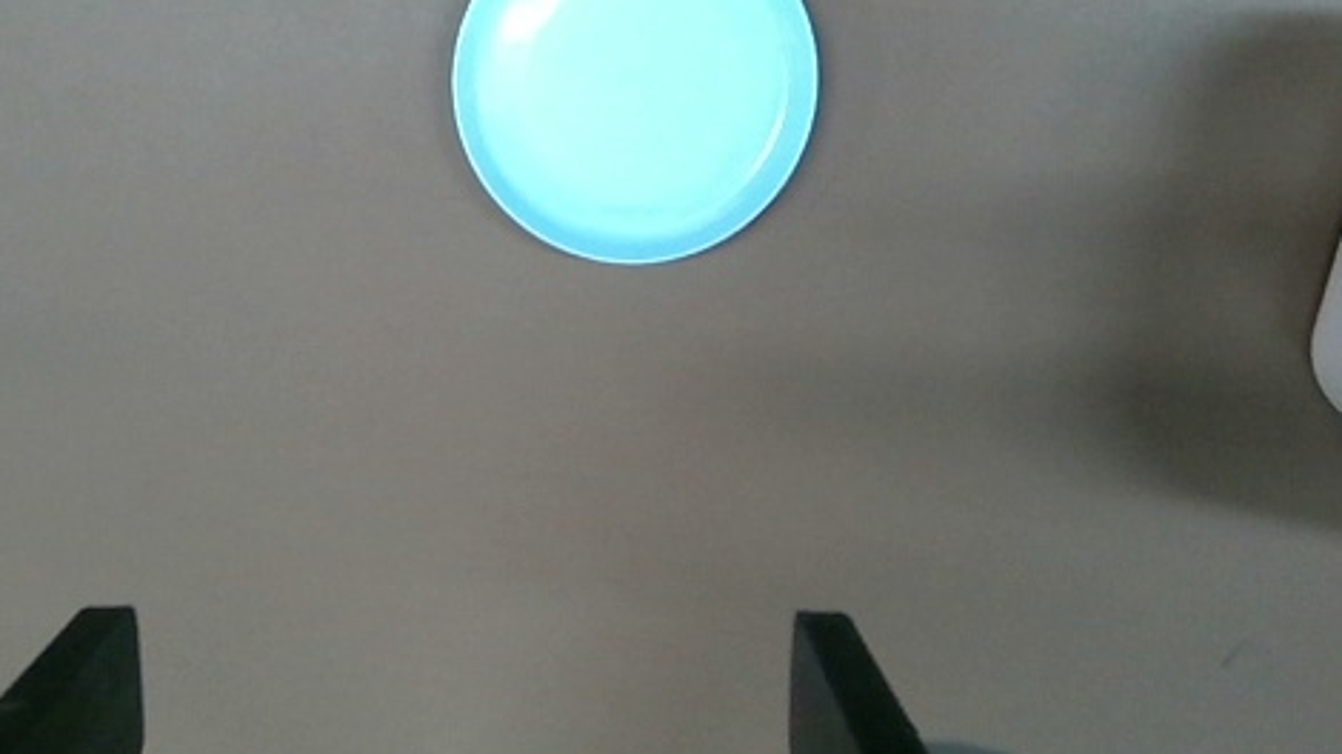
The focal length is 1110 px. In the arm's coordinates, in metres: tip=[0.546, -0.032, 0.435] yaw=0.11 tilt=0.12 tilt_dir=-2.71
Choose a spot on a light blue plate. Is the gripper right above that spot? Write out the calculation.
Light blue plate: at (638, 84)
Spot straight below the gripper: (605, 267)
Offset right in the image ≈ 0.019 m
Offset up in the image ≈ 0.098 m
Image right, in the arm's axes = (cos(yaw), sin(yaw)) = (cos(0.11), sin(0.11)) = (0.994, 0.110)
Image up, in the arm's axes = (-sin(yaw), cos(yaw)) = (-0.110, 0.994)
Move = offset right * image right + offset up * image up = 0.019 * (0.994, 0.110) + 0.098 * (-0.110, 0.994) = (0.008, 0.100) m
Goal = tip + move = (0.546, -0.032) + (0.008, 0.100) = (0.554, 0.068) m
Distance to move = sqrt(0.008^2 + 0.100^2) = 0.100 m
Lined up (within 0.02 m)? 0.100 >= 0.02, so no
